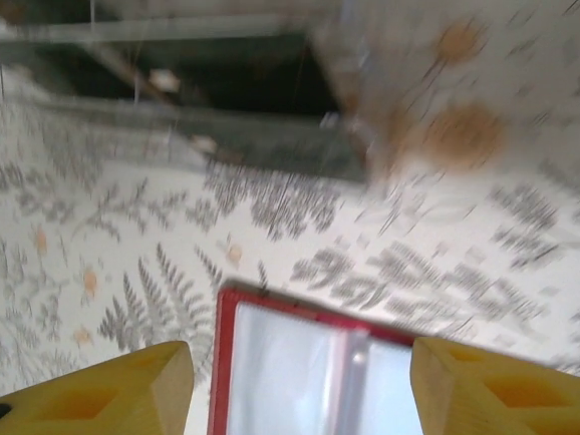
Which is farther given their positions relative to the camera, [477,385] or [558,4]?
[558,4]

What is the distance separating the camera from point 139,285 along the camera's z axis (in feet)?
0.825

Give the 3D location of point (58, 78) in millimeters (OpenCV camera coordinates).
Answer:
(-115, -69, 194)

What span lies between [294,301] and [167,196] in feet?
0.323

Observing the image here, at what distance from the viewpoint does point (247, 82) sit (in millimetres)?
144

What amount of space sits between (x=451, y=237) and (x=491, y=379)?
0.101 meters

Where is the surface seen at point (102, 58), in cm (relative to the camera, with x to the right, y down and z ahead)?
(-7.7, -6.5, 15.9)

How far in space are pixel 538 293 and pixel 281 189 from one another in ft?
0.394

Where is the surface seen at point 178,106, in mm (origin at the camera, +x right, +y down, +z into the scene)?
(-49, -48, 169)

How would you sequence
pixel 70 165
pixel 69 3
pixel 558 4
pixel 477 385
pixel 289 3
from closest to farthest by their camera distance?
pixel 477 385 → pixel 558 4 → pixel 69 3 → pixel 289 3 → pixel 70 165

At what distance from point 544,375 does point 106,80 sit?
7.63 inches

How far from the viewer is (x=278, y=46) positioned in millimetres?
117

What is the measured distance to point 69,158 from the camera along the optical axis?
0.270 m

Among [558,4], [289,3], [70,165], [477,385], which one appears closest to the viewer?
[477,385]

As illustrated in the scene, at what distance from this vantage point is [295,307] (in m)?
0.201

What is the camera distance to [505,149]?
151 mm

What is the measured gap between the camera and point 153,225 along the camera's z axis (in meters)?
0.241

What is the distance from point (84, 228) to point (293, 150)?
18.5cm

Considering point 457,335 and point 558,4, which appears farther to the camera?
point 457,335

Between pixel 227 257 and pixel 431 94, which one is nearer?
pixel 431 94

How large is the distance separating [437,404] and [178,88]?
5.82 inches

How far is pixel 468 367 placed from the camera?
0.073 meters

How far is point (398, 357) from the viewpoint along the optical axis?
6.99 inches
